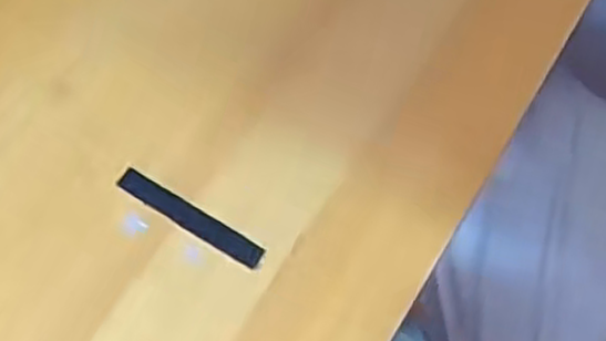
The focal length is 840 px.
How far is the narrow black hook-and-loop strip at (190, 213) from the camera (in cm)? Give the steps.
Opposite edges: (121, 176), (261, 262)
Physical size ~ 6.9 cm
Size in pixels = sqrt((261 - 121)**2 + (262 - 176)**2) = 164 px
Distance = focal length * physical size / size in pixels = 840 * 6.9 / 164 = 35.3 cm
